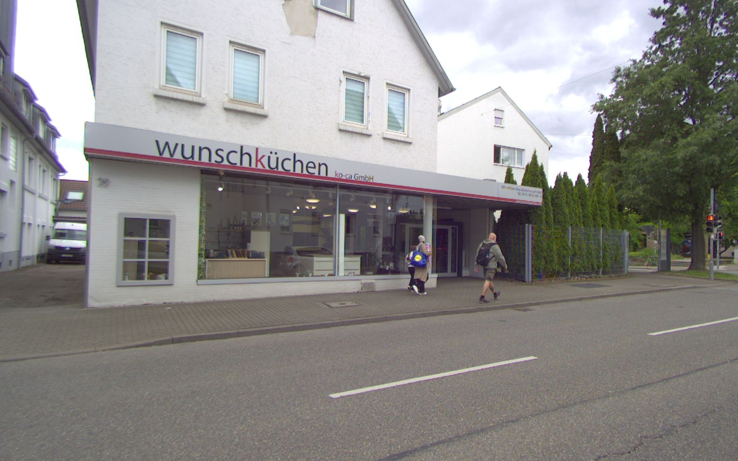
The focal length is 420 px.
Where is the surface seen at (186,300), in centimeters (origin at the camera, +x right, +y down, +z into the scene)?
(-407, 151, 942)

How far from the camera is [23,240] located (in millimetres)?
22007

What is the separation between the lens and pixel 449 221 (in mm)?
17524

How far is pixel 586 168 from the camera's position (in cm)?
2657

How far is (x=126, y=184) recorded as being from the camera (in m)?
9.03

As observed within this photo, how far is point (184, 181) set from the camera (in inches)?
377

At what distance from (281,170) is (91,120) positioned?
3.84 metres

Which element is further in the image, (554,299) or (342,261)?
(342,261)

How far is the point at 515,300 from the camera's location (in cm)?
1082

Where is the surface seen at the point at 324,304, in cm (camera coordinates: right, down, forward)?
(-101, 162, 944)

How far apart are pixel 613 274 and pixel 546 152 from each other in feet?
58.4

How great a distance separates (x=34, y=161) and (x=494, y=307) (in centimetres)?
2638

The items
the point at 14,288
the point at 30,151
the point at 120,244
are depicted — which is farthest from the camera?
the point at 30,151

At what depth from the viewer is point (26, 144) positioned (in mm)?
22397

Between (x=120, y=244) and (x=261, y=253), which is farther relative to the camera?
(x=261, y=253)

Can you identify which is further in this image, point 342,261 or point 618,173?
point 618,173

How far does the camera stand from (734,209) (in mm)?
45474

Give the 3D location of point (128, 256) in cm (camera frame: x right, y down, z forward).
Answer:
(-510, 53, 898)

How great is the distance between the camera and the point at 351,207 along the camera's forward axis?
2031cm

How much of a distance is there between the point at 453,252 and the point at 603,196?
764cm

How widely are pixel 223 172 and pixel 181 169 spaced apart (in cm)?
173

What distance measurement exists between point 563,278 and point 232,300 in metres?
12.5

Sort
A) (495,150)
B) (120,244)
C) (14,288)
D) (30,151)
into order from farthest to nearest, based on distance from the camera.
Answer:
1. (495,150)
2. (30,151)
3. (14,288)
4. (120,244)
